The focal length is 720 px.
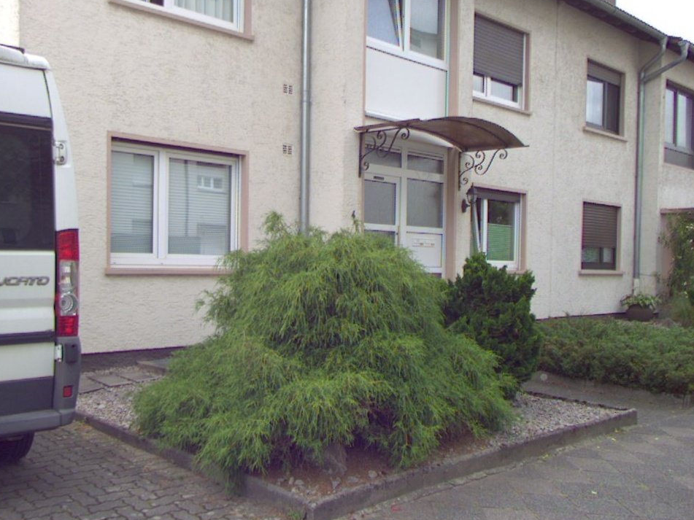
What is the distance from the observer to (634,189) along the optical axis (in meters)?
17.0

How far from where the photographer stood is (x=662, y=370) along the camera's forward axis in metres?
8.13

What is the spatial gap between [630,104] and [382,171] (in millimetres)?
9084

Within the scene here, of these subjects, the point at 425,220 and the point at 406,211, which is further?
the point at 425,220

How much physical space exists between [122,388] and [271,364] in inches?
107

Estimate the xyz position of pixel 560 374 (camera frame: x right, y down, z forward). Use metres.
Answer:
(2.44, 1.29, 8.96)

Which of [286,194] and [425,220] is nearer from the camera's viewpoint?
[286,194]

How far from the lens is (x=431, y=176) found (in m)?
10.5

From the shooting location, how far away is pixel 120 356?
744 cm

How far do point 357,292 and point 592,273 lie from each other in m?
11.7

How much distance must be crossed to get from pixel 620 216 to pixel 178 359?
13.4 meters

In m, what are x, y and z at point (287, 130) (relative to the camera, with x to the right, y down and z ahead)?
(-0.78, -1.58, 9.24)

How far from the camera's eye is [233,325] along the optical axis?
5.12 meters

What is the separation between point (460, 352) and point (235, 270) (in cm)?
173

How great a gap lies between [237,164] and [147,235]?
1517 millimetres

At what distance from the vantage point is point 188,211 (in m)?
8.37

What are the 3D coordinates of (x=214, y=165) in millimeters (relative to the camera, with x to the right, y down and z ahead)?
(-1942, -1345, 10513)

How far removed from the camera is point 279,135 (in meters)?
9.11

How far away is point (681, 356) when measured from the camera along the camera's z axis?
8304 mm

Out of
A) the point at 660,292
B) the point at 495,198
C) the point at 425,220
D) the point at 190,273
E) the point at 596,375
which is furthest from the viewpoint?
the point at 660,292

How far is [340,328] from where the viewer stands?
15.4 ft

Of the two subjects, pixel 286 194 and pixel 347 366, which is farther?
pixel 286 194

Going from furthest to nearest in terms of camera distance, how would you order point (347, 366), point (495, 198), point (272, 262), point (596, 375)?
point (495, 198) > point (596, 375) > point (272, 262) > point (347, 366)
